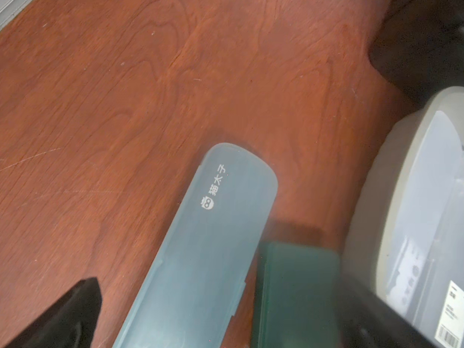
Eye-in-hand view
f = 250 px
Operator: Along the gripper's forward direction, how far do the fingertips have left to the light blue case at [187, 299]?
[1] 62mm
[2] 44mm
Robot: 1
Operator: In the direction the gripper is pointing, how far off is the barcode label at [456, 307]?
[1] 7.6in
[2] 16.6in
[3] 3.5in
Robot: 3
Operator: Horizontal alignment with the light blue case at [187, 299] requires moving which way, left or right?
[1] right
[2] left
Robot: 2
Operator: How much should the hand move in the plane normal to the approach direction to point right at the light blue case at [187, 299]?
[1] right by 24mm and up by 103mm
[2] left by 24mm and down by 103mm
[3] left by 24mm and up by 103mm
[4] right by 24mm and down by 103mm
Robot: 2
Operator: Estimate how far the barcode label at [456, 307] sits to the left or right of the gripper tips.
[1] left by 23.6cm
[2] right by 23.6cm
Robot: 2
